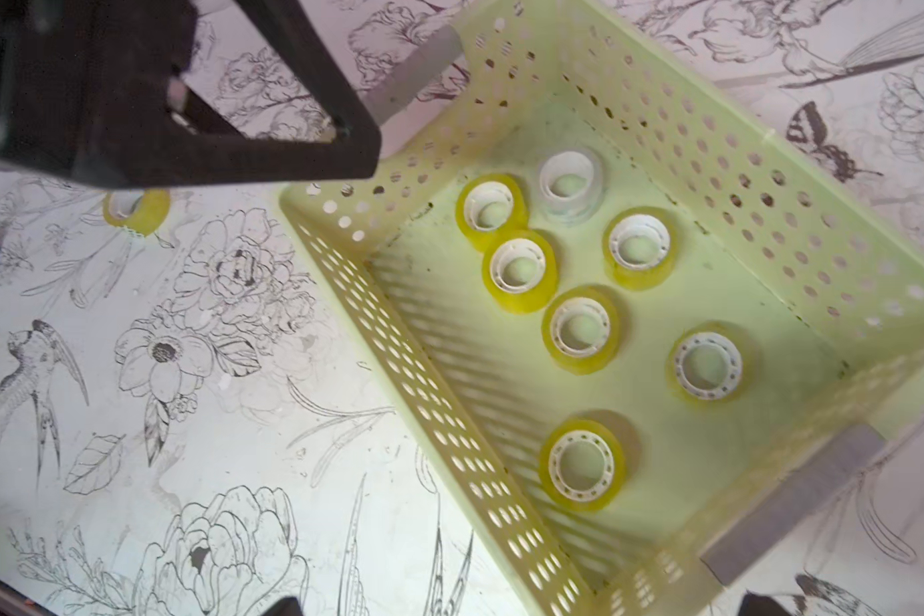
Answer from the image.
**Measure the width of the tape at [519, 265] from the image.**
around 4.8 centimetres

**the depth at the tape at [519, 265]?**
around 30.8 centimetres

